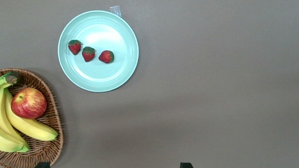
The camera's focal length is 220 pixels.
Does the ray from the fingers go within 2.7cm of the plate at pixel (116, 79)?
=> no
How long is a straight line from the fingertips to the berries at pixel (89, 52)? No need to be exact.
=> 40cm
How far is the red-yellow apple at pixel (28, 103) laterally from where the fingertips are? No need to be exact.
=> 22cm left
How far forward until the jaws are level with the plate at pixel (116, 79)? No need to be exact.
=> 40cm
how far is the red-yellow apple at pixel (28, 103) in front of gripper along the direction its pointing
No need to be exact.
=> 34cm
